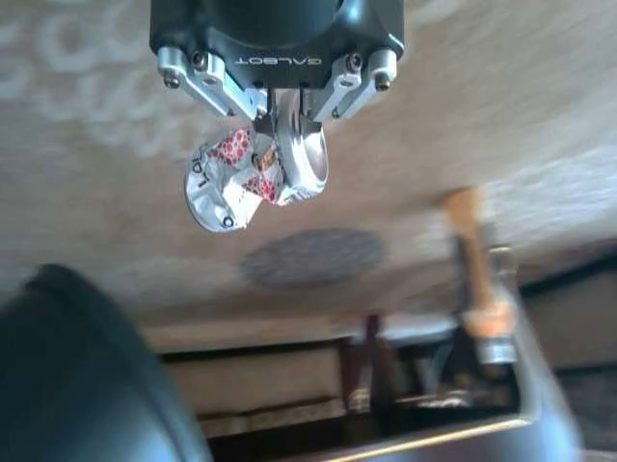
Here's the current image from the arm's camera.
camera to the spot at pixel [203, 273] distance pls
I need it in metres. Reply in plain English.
Around 0.725 m.
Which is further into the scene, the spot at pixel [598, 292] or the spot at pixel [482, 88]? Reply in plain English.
Looks like the spot at pixel [598, 292].
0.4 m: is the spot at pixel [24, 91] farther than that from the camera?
Nope
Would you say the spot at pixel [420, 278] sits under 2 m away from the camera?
Yep
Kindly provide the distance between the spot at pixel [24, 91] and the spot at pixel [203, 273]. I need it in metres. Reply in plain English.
Estimated: 0.470 m.
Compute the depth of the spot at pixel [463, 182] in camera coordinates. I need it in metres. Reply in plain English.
0.518 m.
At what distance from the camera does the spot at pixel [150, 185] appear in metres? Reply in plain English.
Depth: 0.427 m.
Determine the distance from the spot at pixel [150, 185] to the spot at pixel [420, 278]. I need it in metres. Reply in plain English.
0.810 m or so.
